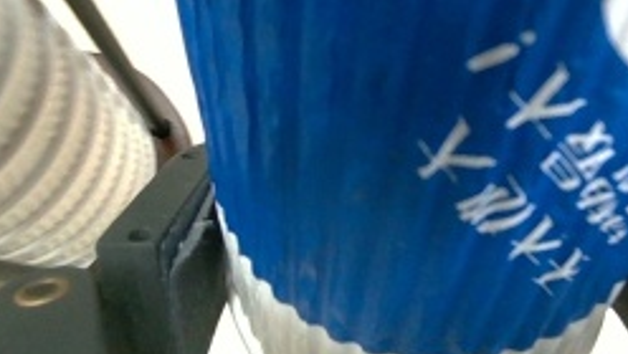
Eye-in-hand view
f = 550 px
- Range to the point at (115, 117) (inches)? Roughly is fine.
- About 7 in
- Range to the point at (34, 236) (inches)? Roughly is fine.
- About 6 in
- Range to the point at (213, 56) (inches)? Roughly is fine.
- About 2 in
